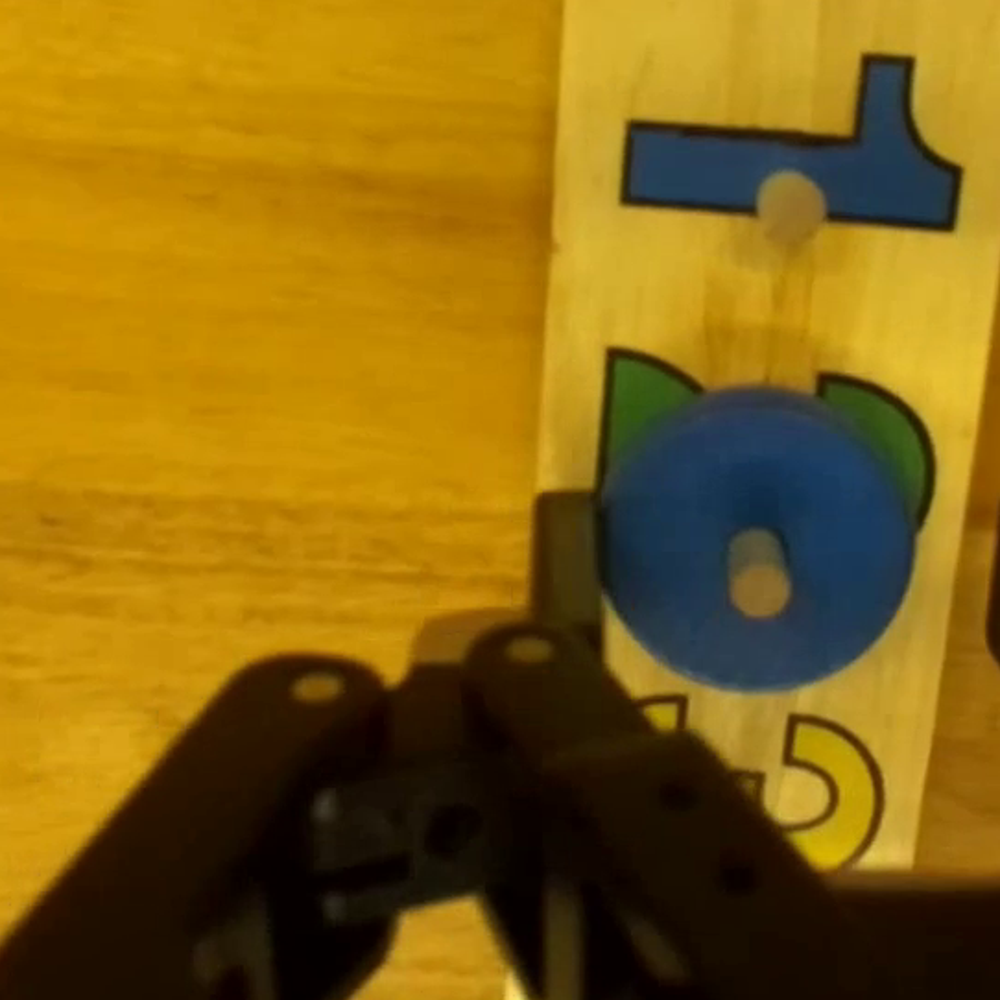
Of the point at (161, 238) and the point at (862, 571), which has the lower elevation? point at (161, 238)
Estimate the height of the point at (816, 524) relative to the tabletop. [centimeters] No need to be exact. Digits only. 2
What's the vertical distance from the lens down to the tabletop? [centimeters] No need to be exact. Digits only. 17
